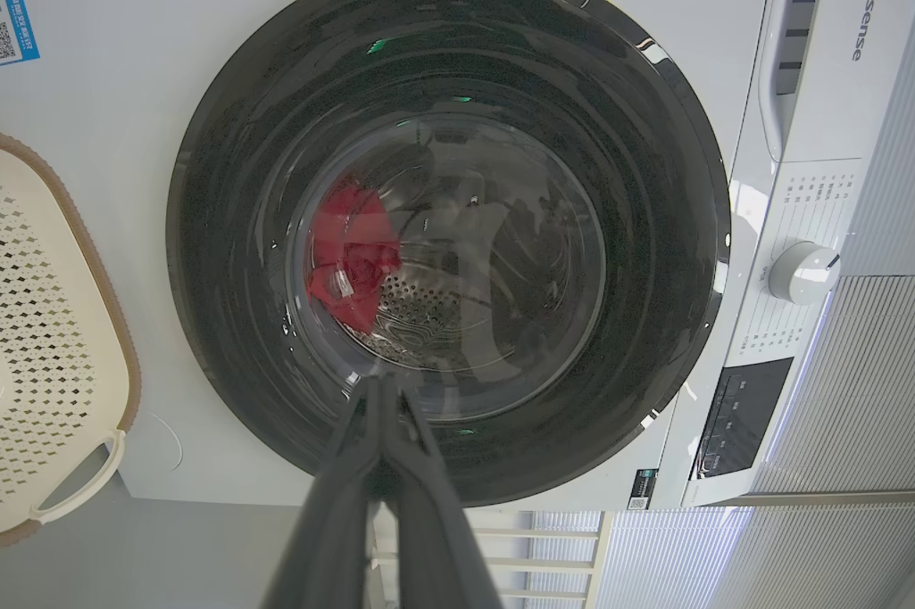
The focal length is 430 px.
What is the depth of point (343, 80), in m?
0.304
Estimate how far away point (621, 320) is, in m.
0.368
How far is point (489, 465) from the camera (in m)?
0.423
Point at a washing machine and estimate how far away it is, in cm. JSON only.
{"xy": [619, 172], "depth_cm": 31.9}
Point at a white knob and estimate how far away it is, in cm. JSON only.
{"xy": [805, 270], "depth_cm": 34.6}
